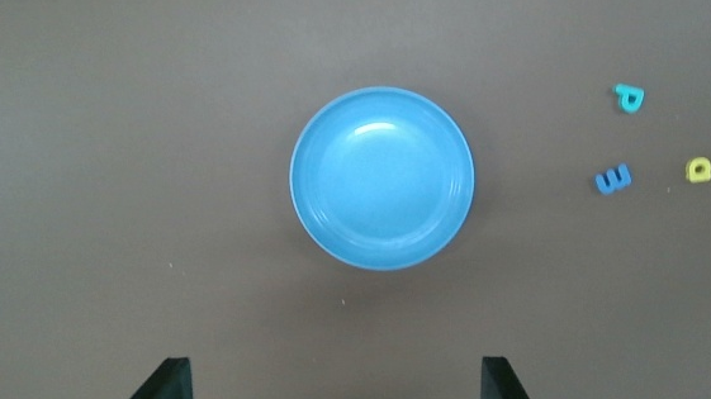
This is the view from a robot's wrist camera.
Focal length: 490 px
Is the pointing axis of your fingers within 1 inch of the empty blue plate near (380, 177)?

no

Estimate how much forward motion is left before the fingertips draw even with the empty blue plate near (380, 177). I need it in inches.

15.1 inches

